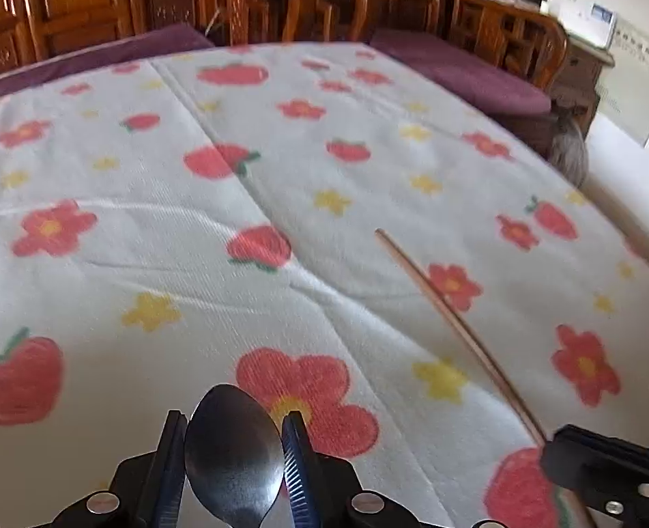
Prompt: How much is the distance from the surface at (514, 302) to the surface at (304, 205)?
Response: 14.2 cm

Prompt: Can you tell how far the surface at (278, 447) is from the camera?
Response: 11.2 cm

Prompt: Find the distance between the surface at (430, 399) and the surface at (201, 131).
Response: 26.2 cm

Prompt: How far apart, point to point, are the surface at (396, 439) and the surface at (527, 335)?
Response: 10.8 cm

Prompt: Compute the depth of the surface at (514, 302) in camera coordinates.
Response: 23.5 cm

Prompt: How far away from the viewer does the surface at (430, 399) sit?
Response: 17.9 cm

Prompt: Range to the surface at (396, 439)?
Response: 16.3 cm

